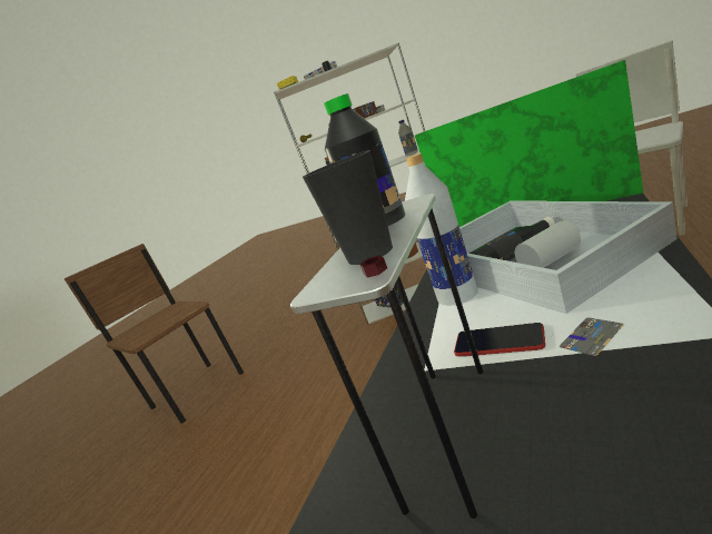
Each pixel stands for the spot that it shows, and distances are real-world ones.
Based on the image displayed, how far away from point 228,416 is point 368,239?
71.43 inches

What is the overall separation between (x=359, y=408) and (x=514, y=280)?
1.546ft

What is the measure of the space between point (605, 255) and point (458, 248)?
249mm

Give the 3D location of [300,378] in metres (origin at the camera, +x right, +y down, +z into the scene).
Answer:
(-0.273, 0.555, 1.974)

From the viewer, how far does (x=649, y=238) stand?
2.357ft

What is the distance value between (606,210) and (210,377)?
2.196 meters

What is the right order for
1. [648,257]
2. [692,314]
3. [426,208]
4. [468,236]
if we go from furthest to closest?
[468,236], [648,257], [692,314], [426,208]

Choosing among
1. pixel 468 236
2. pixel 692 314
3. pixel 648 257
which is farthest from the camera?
pixel 468 236

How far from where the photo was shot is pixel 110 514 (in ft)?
5.108

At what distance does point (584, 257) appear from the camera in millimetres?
660

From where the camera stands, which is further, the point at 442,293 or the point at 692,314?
the point at 442,293

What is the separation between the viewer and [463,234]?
3.392ft

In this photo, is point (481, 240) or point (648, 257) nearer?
point (648, 257)

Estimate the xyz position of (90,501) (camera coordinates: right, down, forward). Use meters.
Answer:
(-1.121, 0.990, 1.681)

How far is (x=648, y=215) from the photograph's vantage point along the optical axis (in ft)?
2.348

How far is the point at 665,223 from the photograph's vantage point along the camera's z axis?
730mm

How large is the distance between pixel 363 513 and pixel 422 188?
21.22 inches

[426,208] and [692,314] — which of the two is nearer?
[426,208]

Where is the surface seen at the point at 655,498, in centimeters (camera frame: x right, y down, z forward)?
(27.4, 21.2, 36.4)

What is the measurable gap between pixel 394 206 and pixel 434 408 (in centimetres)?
22.5

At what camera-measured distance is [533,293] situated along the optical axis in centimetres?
71.3

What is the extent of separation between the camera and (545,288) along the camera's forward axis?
2.230 ft

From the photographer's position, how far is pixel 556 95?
1039mm
